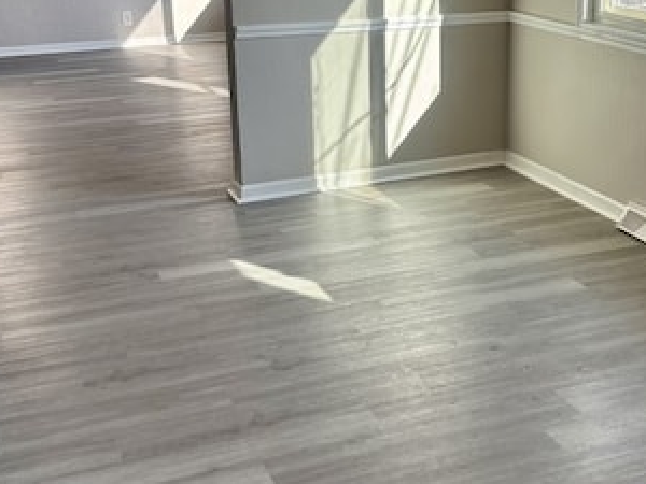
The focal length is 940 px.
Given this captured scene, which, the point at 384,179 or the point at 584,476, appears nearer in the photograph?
the point at 584,476

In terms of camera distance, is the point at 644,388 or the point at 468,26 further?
the point at 468,26

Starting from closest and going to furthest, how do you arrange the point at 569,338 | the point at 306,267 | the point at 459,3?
the point at 569,338 < the point at 306,267 < the point at 459,3

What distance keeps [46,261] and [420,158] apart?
2024 mm

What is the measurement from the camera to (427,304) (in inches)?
140

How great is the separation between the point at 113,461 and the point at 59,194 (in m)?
2.48

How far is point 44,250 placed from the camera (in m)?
4.19

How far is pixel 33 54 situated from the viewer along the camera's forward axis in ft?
27.8

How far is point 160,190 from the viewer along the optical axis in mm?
4911

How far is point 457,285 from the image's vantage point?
370cm

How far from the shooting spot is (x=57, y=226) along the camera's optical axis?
14.6ft

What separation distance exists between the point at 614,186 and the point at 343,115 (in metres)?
1.40

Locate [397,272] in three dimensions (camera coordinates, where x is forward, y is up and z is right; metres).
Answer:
(3.84, -0.12, 0.30)

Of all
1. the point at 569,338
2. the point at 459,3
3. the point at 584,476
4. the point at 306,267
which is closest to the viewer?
the point at 584,476

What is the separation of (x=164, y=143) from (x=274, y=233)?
1.70 meters

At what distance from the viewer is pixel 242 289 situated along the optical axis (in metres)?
3.74

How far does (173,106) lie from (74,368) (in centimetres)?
365

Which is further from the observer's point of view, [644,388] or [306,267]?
[306,267]

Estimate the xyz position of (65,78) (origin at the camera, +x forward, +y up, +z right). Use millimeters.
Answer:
(7540, 1317, -2059)

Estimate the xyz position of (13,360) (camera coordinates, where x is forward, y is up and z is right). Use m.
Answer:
(3.25, -0.39, -1.03)

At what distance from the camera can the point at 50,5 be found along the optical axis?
8399 mm

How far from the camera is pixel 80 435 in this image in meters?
2.82

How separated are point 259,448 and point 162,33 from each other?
6.78 meters
